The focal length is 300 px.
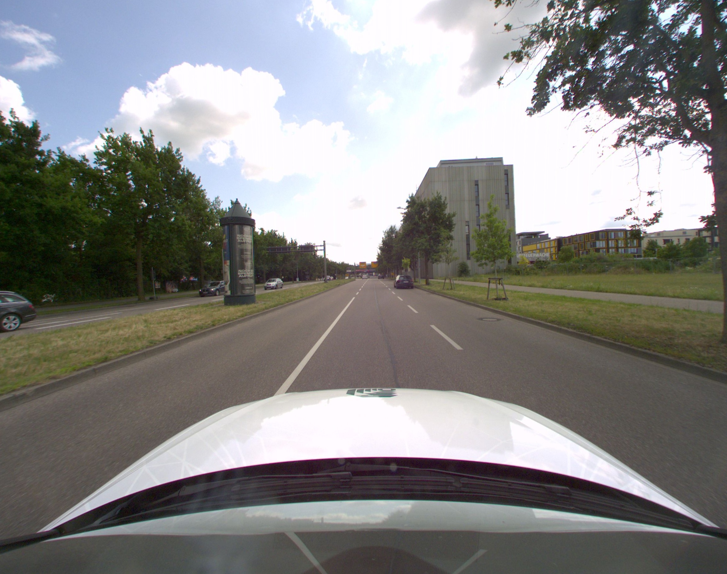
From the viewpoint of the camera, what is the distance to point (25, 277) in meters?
21.9

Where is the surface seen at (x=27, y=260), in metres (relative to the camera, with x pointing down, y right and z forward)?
(-1.64, -20.36, 18.49)

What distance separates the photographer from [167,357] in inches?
229

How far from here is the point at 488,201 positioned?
50.6 feet

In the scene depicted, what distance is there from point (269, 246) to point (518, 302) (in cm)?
4866

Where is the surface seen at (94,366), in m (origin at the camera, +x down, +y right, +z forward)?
(1.21, -4.15, 4.76)

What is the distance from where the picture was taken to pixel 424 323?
30.6 ft

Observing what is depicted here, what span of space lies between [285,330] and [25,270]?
2576 cm

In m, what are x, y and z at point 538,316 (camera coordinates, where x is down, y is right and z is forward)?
(0.88, 5.32, 9.14)

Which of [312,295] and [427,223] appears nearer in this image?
[312,295]

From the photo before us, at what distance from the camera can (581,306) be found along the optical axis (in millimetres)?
11534

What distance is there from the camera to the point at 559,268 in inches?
2043

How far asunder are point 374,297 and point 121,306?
60.8ft

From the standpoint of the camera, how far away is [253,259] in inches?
622

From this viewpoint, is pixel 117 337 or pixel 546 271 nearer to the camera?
pixel 117 337

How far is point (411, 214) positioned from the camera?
3282 cm

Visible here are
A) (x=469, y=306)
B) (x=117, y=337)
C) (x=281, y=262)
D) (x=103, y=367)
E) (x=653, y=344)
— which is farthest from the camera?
(x=281, y=262)

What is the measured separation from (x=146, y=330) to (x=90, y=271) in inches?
1079

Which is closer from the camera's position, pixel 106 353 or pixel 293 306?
pixel 106 353

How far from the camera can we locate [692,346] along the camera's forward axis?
5217 mm

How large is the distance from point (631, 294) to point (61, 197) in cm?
3076

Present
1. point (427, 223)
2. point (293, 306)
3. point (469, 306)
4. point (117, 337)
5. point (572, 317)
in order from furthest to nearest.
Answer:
point (427, 223), point (293, 306), point (469, 306), point (572, 317), point (117, 337)

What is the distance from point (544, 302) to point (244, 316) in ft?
40.9
